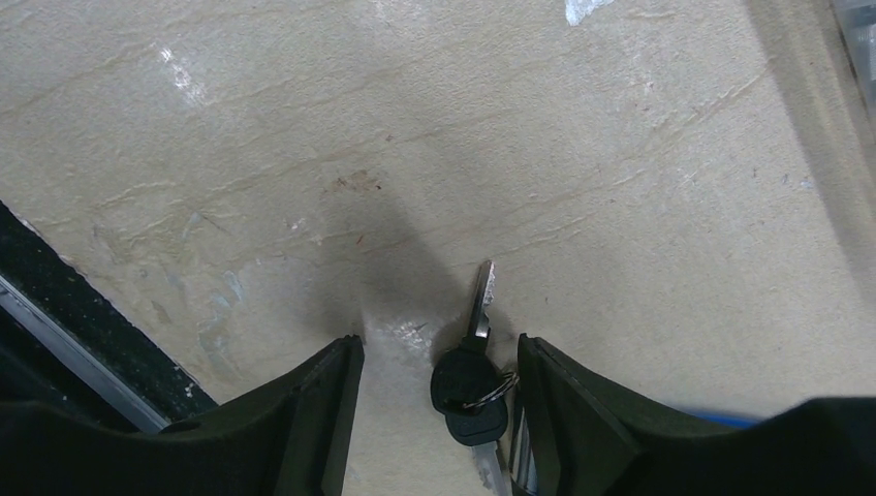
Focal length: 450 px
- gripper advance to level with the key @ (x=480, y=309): 0.01 m.
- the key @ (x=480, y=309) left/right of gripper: Right.
